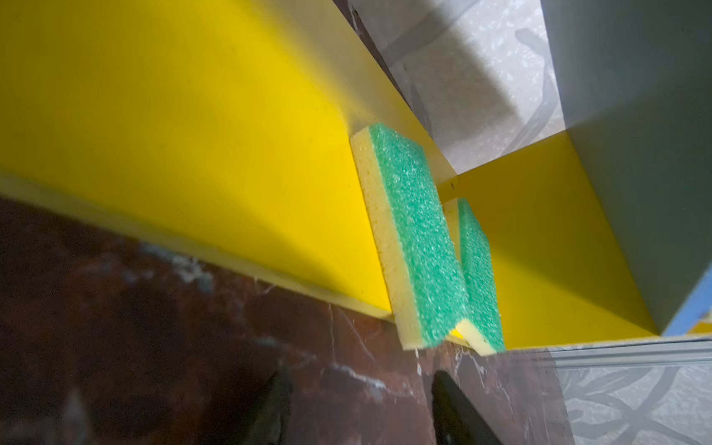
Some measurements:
- Compute the depth of the surface at <63, 308> in camera coordinates.
[1] 6.5 cm
[2] 12.5 cm
[3] 46.5 cm
[4] 24.1 cm
- 1
- Give me the depth of the surface at <188, 297>.
[1] 3.0 cm
[2] 5.1 cm
[3] 8.6 cm
[4] 14.6 cm
- 3
- Say the depth of the surface at <255, 378>.
[1] 9.5 cm
[2] 6.1 cm
- 1
- How far is the surface at <365, 330> from me, looking through this camera?
[1] 14.9 cm
[2] 27.9 cm
- 1
- Depth reading at the surface at <173, 127>?
[1] 8.7 cm
[2] 5.5 cm
- 1
